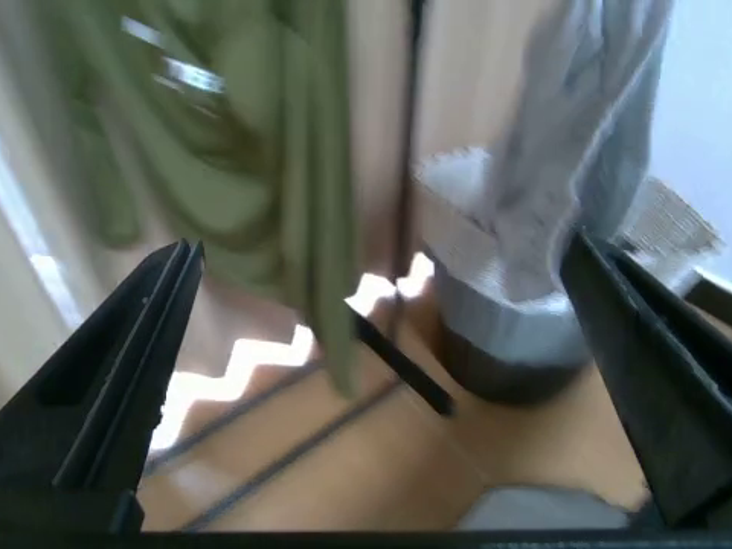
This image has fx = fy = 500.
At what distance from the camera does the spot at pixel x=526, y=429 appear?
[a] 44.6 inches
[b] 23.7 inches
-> [a]
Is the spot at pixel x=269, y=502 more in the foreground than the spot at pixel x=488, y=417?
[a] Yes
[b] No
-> [a]
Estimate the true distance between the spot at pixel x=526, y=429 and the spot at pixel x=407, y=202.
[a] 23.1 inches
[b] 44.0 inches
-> [a]
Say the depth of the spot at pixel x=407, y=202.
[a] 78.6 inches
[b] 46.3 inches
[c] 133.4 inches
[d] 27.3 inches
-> [b]
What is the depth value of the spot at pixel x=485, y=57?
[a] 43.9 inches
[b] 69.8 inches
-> [a]
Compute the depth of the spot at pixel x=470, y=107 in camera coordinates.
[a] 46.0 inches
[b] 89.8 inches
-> [a]
